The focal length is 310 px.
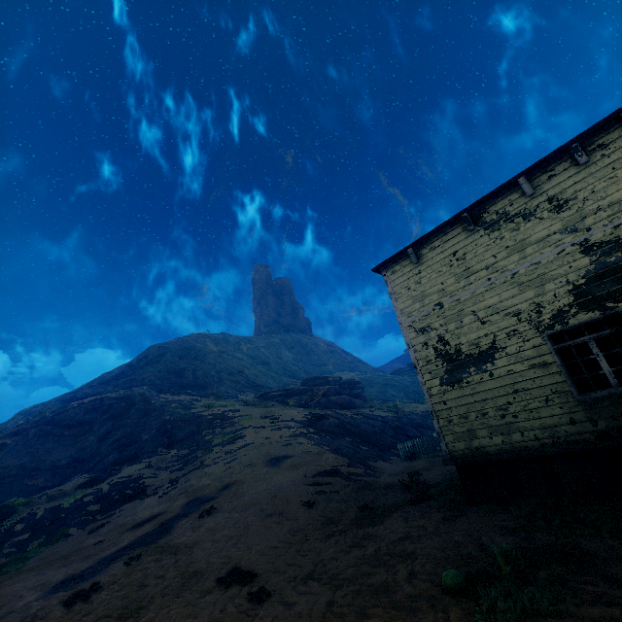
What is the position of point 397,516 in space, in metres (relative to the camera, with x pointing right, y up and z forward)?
(2.28, -5.40, 8.16)

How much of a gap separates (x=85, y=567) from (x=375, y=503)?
8859 mm

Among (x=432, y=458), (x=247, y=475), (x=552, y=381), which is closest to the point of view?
(x=552, y=381)

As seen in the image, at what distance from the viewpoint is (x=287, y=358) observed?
223 ft

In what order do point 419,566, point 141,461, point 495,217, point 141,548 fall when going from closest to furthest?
point 419,566 < point 495,217 < point 141,548 < point 141,461

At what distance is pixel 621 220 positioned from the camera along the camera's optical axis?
6430 millimetres

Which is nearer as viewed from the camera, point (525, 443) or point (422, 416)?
point (525, 443)

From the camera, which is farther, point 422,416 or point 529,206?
point 422,416

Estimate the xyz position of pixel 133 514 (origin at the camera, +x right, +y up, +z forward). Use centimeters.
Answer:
(-791, -908, 1387)

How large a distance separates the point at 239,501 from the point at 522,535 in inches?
351

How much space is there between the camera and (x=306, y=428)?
2081 cm

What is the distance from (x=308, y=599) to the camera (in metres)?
4.93

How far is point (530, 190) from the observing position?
25.0ft

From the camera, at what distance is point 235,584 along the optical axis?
5.94 meters

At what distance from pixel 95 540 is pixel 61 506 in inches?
261

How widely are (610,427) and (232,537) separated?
9.24 metres

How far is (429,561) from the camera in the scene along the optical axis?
527 centimetres

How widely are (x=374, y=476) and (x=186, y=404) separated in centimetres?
2153

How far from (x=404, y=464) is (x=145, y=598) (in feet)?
47.9

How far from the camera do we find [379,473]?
15.9m

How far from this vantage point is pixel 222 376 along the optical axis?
41844mm

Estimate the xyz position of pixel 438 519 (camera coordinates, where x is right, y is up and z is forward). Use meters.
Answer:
(2.95, -4.81, 7.18)

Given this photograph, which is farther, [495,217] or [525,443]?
[495,217]
